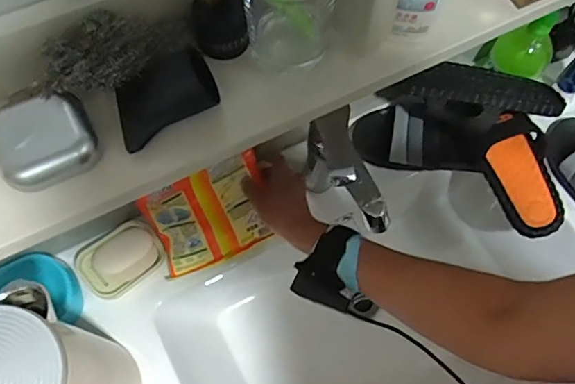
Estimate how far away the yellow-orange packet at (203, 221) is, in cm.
68.1
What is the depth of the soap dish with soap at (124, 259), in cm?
67.3
